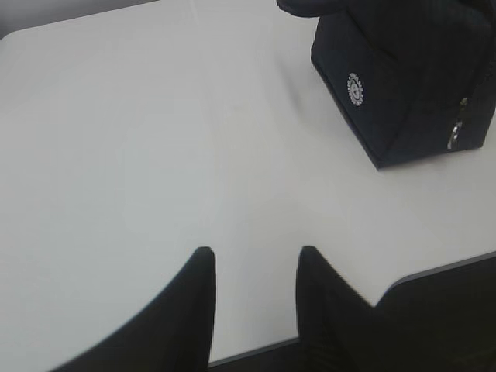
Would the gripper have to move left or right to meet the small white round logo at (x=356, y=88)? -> right
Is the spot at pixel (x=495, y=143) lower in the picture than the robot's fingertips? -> no
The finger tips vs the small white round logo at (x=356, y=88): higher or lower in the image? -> lower
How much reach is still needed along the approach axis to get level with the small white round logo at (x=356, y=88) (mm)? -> 323
